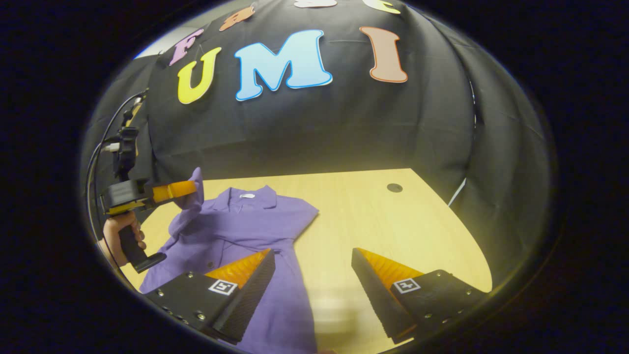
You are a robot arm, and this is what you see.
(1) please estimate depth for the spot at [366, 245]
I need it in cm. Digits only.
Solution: 29.3
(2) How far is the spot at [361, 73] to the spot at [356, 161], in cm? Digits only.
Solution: 36.1
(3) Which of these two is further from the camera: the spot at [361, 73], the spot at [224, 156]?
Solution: spot at [224, 156]
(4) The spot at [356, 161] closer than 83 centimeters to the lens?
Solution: Yep.
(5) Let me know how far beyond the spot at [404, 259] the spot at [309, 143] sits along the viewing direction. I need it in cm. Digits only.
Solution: 29.4
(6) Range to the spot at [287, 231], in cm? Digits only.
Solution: 33.2
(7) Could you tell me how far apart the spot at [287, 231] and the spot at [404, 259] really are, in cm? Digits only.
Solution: 26.1
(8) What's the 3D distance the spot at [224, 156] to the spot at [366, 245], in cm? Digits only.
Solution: 63.6
